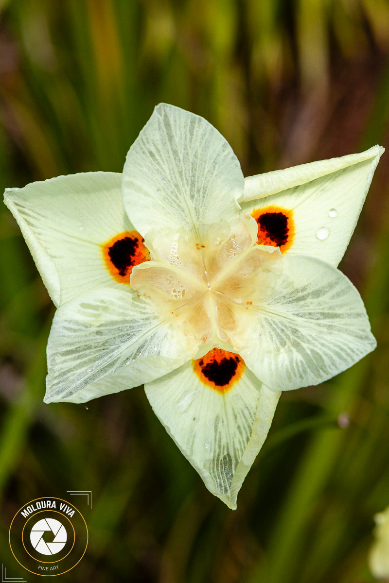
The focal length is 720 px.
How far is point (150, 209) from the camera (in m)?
0.114
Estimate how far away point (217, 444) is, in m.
0.111
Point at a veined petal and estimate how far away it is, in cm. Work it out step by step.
Pixel: (214, 425)
Endpoints: (171, 372), (249, 467)
Size in the image = sqrt((249 - 171)^2 + (467 - 372)^2) = 123 px
Physical size ≈ 1.9 cm
Depth = focal length * physical size / size in the image = 720 * 1.9 / 123 = 11.1 cm
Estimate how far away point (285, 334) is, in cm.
11.1
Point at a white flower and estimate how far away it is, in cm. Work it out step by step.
Pixel: (198, 285)
Endpoints: (5, 195), (358, 358)
Size in the image = sqrt((358 - 5)^2 + (358 - 195)^2) = 389 px
Physical size ≈ 6.0 cm
Depth = focal length * physical size / size in the image = 720 * 6.0 / 389 = 11.1 cm
